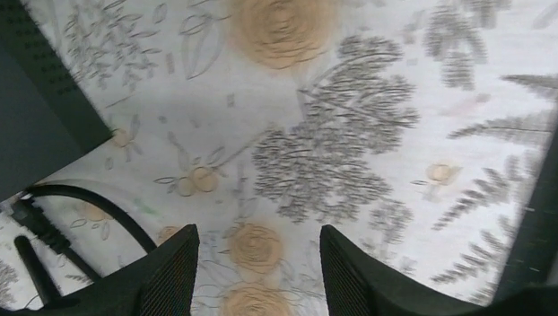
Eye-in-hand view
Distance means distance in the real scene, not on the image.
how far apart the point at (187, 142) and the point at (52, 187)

7.5 cm

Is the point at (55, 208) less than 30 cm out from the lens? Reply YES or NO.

YES

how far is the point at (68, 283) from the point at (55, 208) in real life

4.8 cm

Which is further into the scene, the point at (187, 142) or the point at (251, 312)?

the point at (251, 312)

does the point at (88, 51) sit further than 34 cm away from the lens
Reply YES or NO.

NO

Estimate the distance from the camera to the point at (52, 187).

18.4 cm

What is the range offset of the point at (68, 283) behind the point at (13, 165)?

5.4 cm

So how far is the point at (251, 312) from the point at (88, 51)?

14.9 cm

